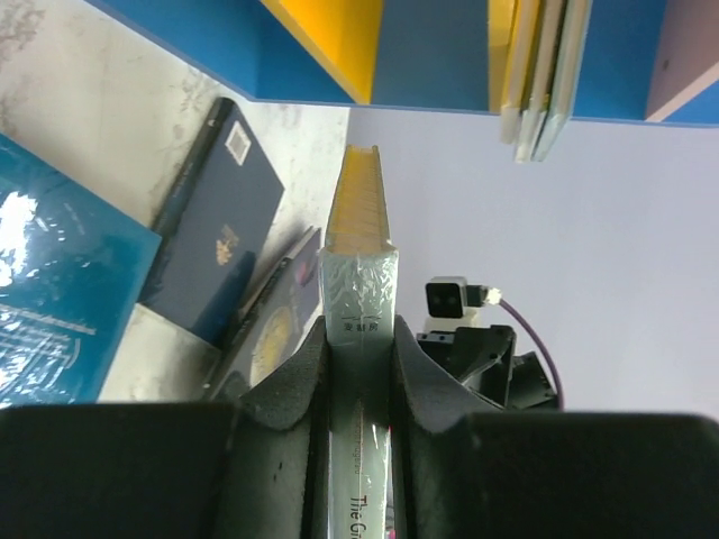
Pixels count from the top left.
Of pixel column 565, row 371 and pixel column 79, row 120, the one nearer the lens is pixel column 79, row 120.
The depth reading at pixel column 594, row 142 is 72.2 centimeters.
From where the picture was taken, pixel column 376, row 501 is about 13.8 centimeters away.
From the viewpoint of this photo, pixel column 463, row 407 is 7.7 centimeters away.
